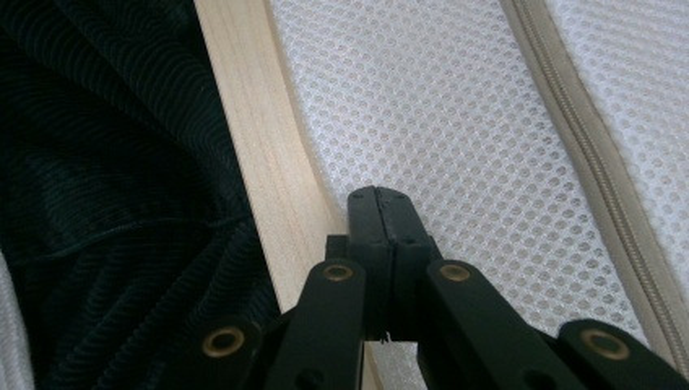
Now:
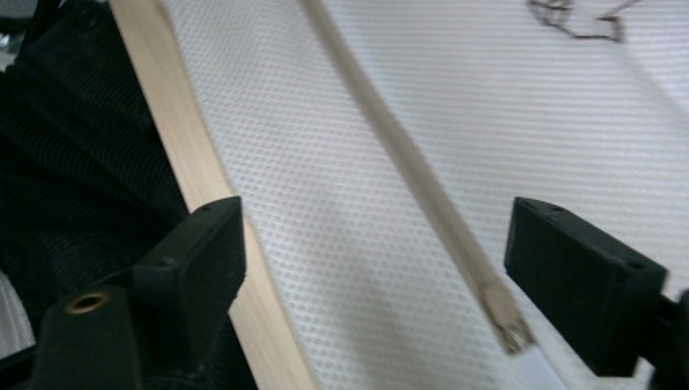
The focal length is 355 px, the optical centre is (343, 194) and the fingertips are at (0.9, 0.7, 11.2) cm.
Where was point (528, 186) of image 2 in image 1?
out of view
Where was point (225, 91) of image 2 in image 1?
out of view
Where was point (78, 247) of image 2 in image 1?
[79, 181]
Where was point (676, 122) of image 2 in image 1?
out of view
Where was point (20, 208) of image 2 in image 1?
[2, 114]
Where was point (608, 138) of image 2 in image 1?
out of view
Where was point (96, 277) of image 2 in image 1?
[101, 227]
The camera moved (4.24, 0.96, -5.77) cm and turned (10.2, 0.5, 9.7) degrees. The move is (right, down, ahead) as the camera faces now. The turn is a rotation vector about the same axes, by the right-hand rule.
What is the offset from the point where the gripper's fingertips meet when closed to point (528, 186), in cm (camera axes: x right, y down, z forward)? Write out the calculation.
Match in image 1: out of view, so can't triangulate
Depth ≈ 15.6 cm
Right of the camera = (x - centre x) * depth / focal length = (528 - 343) * 15.6 / 355 = 8.1 cm
Down from the camera = (y - centre y) * depth / focal length = (186 - 194) * 15.6 / 355 = -0.4 cm
From the fingertips = (right, down, depth) - fingertips = (8.1, -0.4, 15.6) - (0.9, 0.7, 11.2) = (7.2, -1.1, 4.4) cm
Between the fingers? no
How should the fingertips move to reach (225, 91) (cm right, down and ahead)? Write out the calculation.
Match in image 1: out of view, so can't triangulate
Depth ≈ 19.2 cm
Right of the camera = (x - centre x) * depth / focal length = (225 - 343) * 19.2 / 355 = -6.4 cm
Down from the camera = (y - centre y) * depth / focal length = (91 - 194) * 19.2 / 355 = -5.6 cm
From the fingertips = (right, down, depth) - fingertips = (-6.4, -5.6, 19.2) - (0.9, 0.7, 11.2) = (-7.3, -6.3, 8.0) cm
Between the fingers? no
